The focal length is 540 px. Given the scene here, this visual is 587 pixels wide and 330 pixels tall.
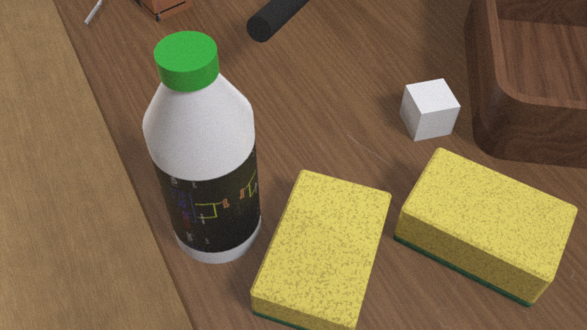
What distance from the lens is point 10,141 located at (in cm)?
133.5

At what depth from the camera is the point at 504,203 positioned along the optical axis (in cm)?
35.2

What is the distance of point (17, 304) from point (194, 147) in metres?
0.98

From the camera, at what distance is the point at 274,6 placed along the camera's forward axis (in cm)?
42.7

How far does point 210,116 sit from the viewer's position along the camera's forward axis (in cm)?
27.4

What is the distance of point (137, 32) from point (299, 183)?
0.25m

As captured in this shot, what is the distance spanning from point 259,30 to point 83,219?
92.1 centimetres

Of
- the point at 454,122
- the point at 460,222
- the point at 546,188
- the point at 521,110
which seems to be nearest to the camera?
the point at 460,222

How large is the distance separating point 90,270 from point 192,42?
3.192ft

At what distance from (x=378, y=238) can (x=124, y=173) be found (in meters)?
1.03

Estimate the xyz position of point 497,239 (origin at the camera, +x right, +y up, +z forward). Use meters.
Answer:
(0.126, -0.046, 0.335)

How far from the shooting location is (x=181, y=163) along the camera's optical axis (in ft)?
0.93

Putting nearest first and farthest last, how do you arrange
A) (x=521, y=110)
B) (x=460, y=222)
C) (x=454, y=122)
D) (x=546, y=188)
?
(x=460, y=222) → (x=521, y=110) → (x=546, y=188) → (x=454, y=122)

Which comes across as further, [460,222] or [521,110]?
[521,110]

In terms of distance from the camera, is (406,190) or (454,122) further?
(454,122)

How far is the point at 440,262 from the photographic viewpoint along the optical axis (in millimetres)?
366

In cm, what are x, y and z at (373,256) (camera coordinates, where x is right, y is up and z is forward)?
(5.0, -5.7, 33.7)

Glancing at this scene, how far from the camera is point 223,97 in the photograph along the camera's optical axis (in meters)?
0.28

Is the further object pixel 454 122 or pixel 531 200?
pixel 454 122

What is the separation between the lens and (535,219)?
344 millimetres

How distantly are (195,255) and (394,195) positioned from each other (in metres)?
0.15

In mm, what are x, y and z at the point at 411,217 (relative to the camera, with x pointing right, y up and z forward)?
(76, -34, 349)

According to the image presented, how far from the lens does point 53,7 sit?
5.472ft
